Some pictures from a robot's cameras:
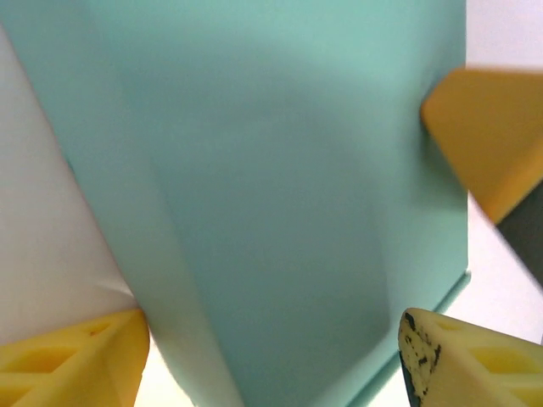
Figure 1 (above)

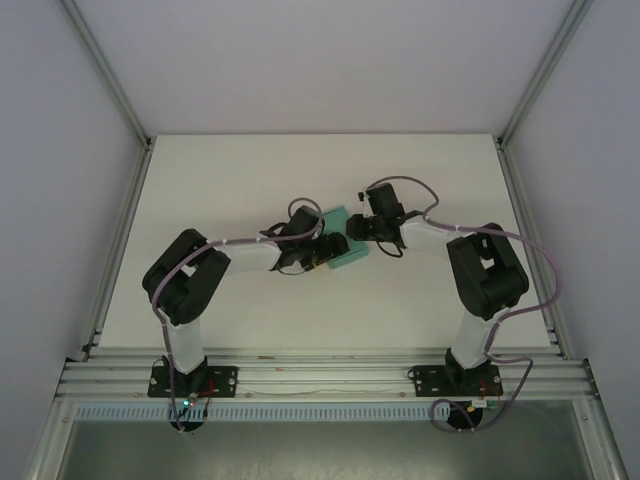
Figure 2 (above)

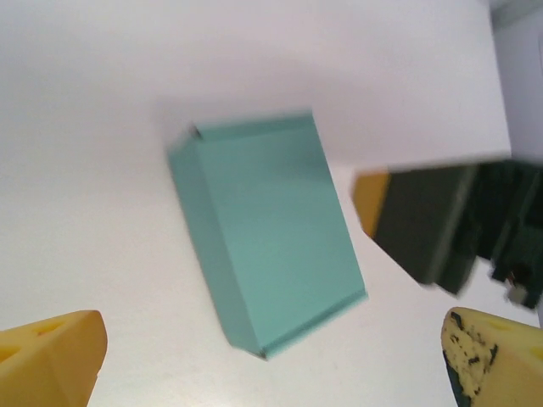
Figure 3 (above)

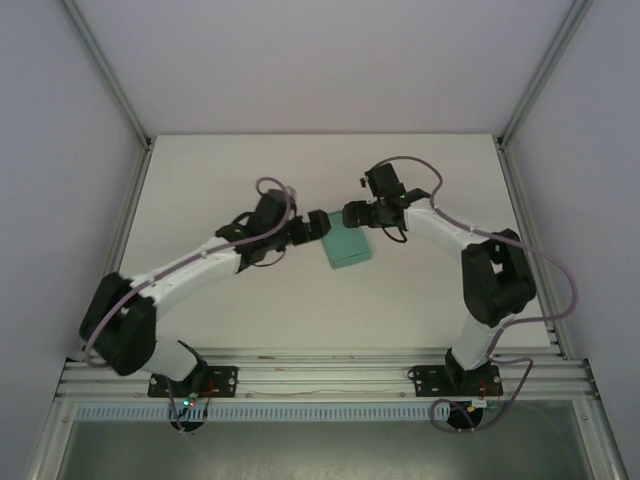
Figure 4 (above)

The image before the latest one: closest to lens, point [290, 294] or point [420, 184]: Point [420, 184].
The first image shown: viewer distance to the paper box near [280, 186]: 7 cm.
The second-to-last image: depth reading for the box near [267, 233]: 21 cm.
